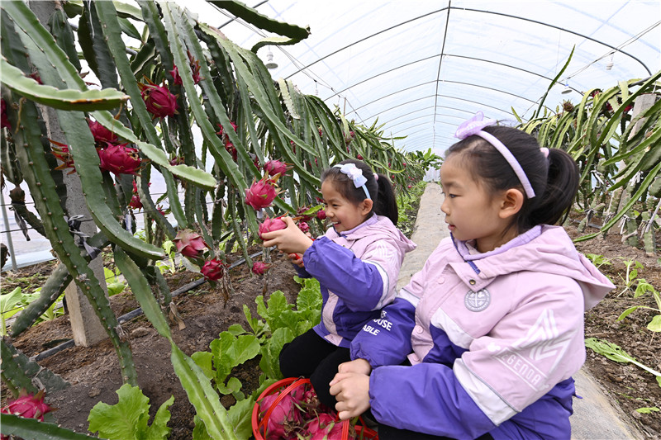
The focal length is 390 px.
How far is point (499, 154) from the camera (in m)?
0.60
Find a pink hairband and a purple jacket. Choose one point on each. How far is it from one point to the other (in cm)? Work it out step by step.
Pink hairband: at (496, 144), depth: about 59.4 cm
Purple jacket: at (485, 339), depth: about 56.4 cm
Gap across the image: about 28.9 cm
Depth gap = 59.4 - 56.4 = 3.0 cm
Distance = sqrt(gap across the image^2 + depth gap^2) = sqrt(28.9^2 + 3.0^2) = 29.1 cm
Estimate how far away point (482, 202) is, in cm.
60.2
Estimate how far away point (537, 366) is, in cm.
52.8
